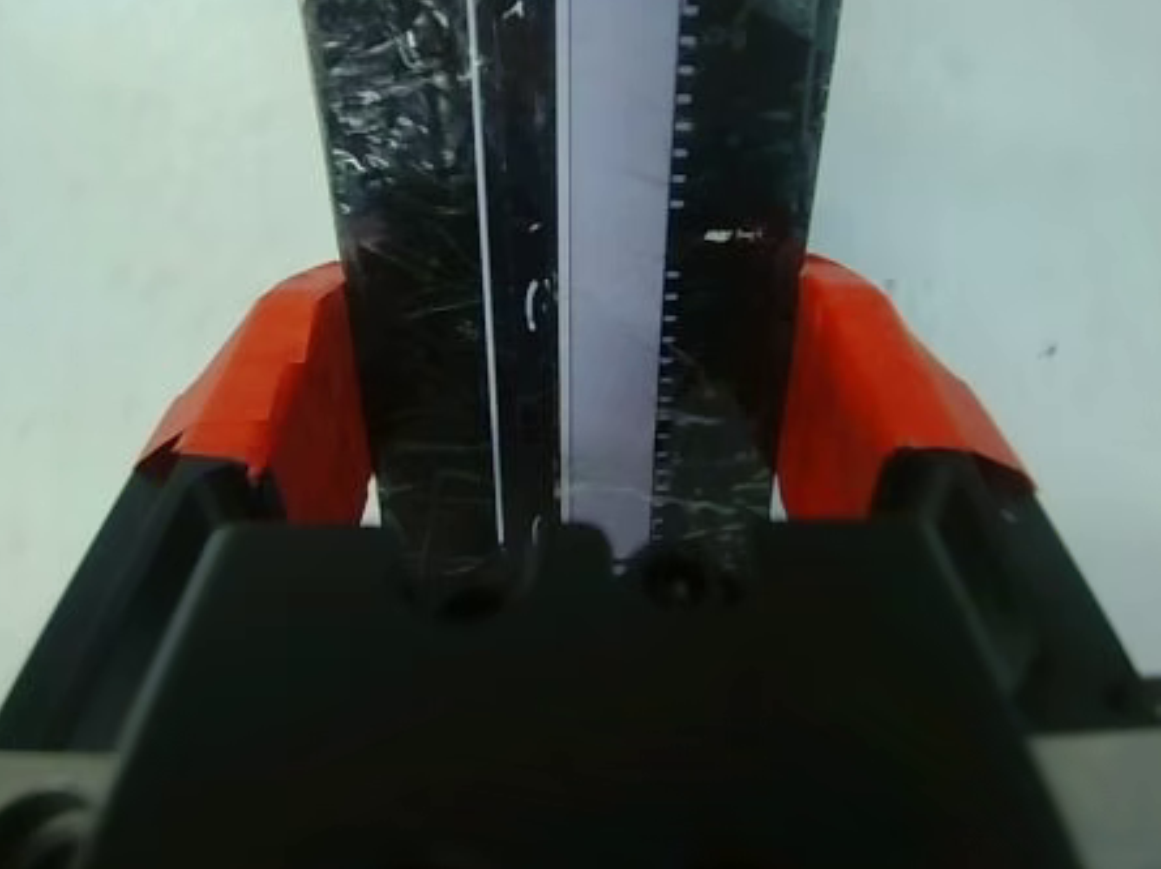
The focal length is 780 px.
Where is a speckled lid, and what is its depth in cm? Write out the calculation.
Location: (572, 90)
Endpoints: (325, 130), (818, 139)
Span in the image = √((818 − 325)² + (139 − 130)²) = 493 px
True span ≈ 6.1 cm
Depth = focal length × true span ÷ span in the image = 780 × 6.1 ÷ 493 = 9.7 cm
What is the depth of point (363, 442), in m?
0.113
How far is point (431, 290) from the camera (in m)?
0.105
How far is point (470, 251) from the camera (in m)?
0.102
